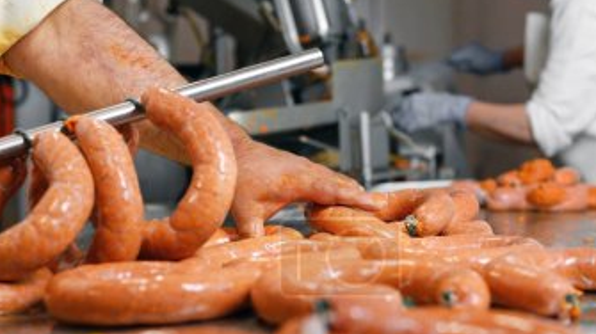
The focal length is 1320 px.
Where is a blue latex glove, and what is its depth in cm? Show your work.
Pixel: (431, 111)
Opposite edges: (394, 116), (472, 102)
Span in pixels = sqrt((472 - 394)**2 + (116 - 102)**2) = 79 px
Actual span ~ 17.9 cm
Depth = focal length * actual span / span in pixels = 1320 * 17.9 / 79 = 299.1 cm
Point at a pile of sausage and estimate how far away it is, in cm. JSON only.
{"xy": [538, 190], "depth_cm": 230.5}
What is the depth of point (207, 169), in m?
1.584
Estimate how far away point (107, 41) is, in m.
1.793
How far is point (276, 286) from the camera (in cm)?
147.5
